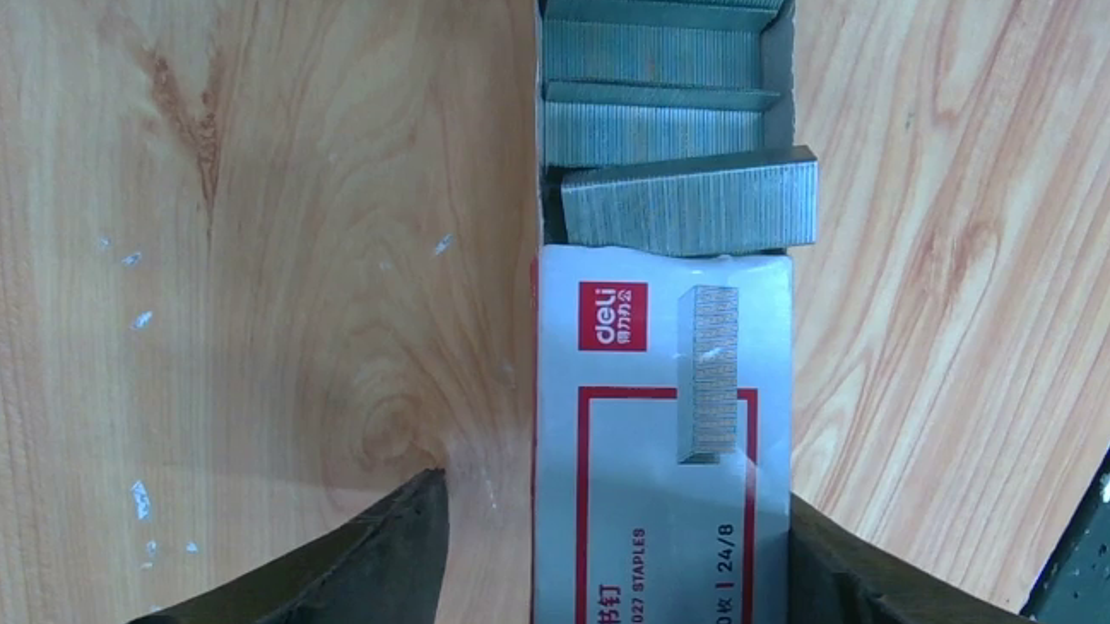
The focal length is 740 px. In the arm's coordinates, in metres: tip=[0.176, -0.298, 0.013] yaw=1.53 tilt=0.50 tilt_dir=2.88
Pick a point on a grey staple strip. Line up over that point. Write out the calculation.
Grey staple strip: at (705, 206)
Where the gripper would land: (592, 486)
Error right in the picture ~ 0.013 m
Error up in the picture ~ 0.060 m
Picture right, in the arm's axes = (cos(yaw), sin(yaw)) = (cos(1.53), sin(1.53)) = (0.041, 0.999)
Picture up, in the arm's axes = (-sin(yaw), cos(yaw)) = (-0.999, 0.041)
Move = error right * picture right + error up * picture up = 0.013 * (0.041, 0.999) + 0.060 * (-0.999, 0.041) = (-0.059, 0.015) m
New position = tip + move = (0.176, -0.298) + (-0.059, 0.015) = (0.117, -0.283) m
Length of the move = sqrt((-0.059)**2 + 0.015**2) = 0.061 m
Lined up already (within 0.02 m)? 0.061 >= 0.02, so no
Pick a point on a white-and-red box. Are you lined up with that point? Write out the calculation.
White-and-red box: at (664, 332)
Where the gripper would land: (592, 486)
Error right in the picture ~ 0.007 m
Error up in the picture ~ 0.042 m
Picture right, in the arm's axes = (cos(yaw), sin(yaw)) = (cos(1.53), sin(1.53)) = (0.041, 0.999)
Picture up, in the arm's axes = (-sin(yaw), cos(yaw)) = (-0.999, 0.041)
Move = error right * picture right + error up * picture up = 0.007 * (0.041, 0.999) + 0.042 * (-0.999, 0.041) = (-0.042, 0.009) m
New position = tip + move = (0.176, -0.298) + (-0.042, 0.009) = (0.134, -0.289) m
Length of the move = sqrt((-0.042)**2 + 0.009**2) = 0.043 m
Lined up (within 0.02 m)? 0.043 >= 0.02, so no
